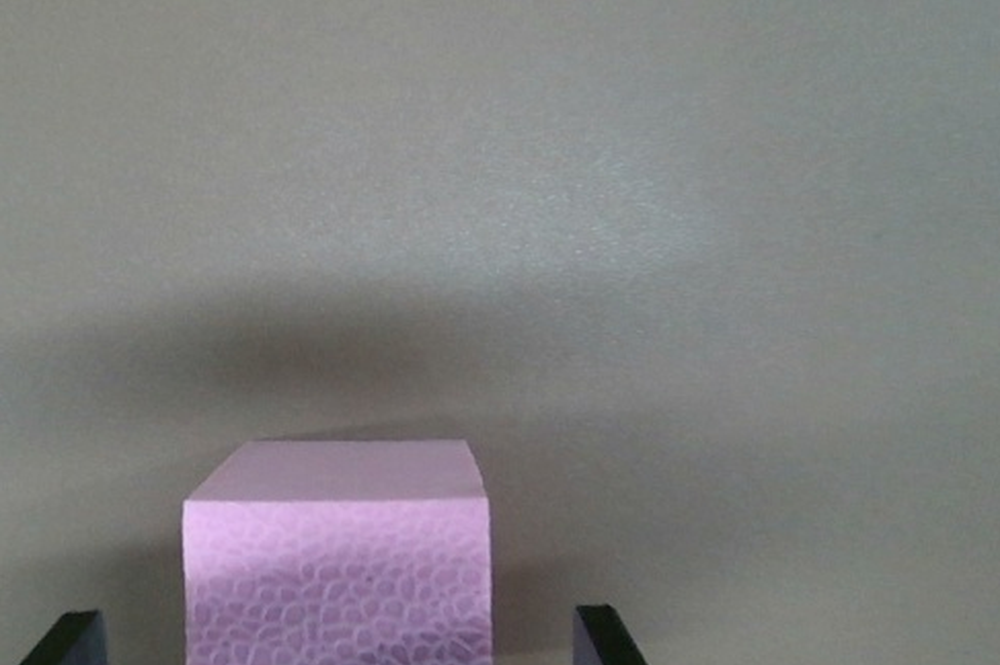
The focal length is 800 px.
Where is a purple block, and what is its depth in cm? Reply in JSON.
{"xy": [337, 557], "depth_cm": 15.1}
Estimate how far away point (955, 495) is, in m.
0.21
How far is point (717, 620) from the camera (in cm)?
21.0
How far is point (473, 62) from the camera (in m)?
0.21
